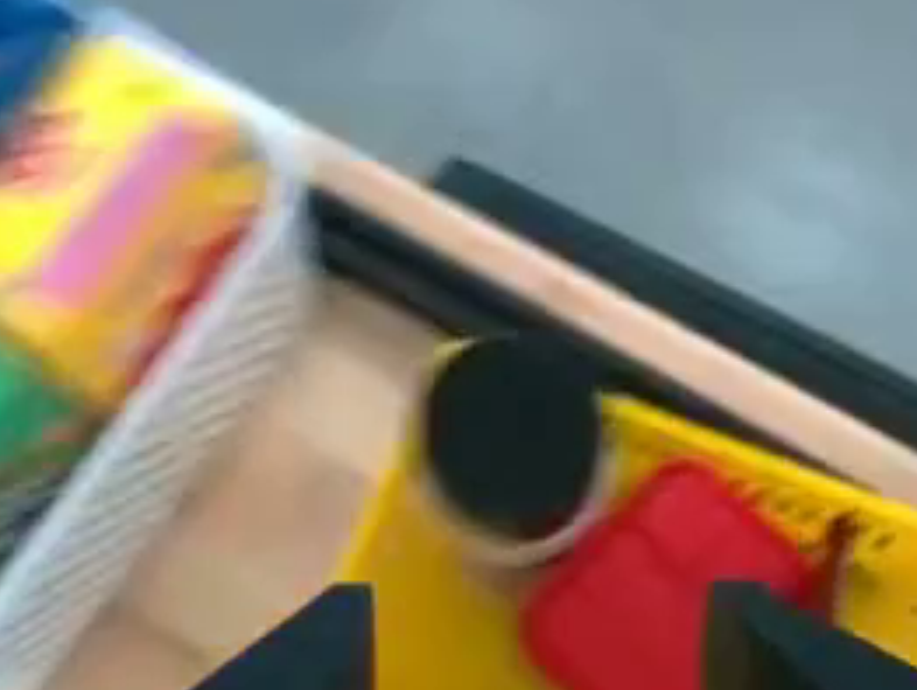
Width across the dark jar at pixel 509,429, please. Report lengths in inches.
1.6 in
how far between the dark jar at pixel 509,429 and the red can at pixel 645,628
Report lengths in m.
0.059 m
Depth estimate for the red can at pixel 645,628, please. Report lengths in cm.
26.4 cm
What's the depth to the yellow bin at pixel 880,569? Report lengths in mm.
323 mm
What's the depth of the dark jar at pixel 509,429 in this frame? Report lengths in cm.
24.5 cm
